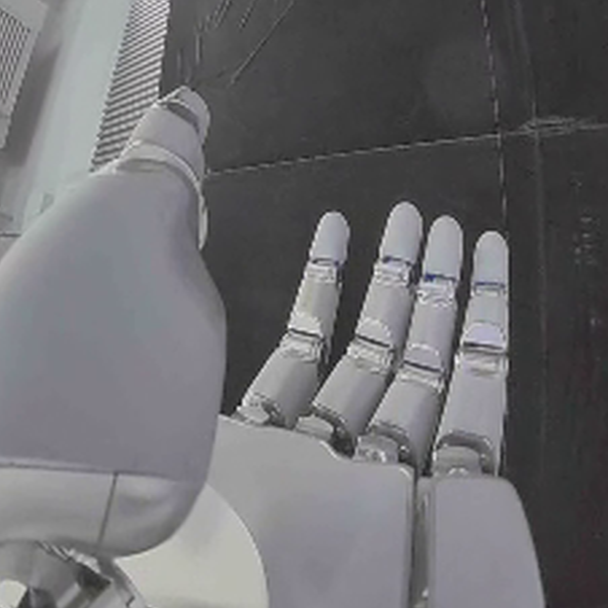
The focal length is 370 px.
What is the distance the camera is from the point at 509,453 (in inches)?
22.11

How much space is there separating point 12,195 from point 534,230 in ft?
8.334

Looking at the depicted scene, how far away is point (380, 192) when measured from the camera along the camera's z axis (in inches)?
29.69

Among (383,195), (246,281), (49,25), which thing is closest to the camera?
(383,195)

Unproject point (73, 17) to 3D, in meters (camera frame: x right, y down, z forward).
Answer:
(-1.446, -1.455, 1.697)

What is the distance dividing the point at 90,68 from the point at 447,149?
1.982 metres

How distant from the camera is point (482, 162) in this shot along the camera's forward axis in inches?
25.37

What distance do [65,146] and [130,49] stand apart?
62.7cm

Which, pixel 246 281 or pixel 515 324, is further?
pixel 246 281

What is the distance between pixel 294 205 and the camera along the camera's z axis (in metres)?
0.864

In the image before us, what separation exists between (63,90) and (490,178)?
7.485 feet

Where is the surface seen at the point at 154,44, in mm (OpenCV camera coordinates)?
(-632, -904, 1318)

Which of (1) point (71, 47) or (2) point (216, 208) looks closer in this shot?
(2) point (216, 208)

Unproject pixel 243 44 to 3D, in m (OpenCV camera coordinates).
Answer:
(-0.171, -0.644, 0.999)

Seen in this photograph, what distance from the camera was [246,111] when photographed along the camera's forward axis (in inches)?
38.46

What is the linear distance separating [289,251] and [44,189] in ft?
5.517

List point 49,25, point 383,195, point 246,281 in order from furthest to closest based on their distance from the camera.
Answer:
point 49,25
point 246,281
point 383,195

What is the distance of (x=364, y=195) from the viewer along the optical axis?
77.3cm

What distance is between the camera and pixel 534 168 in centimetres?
59.3

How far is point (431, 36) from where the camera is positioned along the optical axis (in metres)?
0.701

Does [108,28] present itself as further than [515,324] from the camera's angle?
Yes

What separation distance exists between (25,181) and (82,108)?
56.9 centimetres

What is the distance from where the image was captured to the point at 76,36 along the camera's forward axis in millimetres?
1698
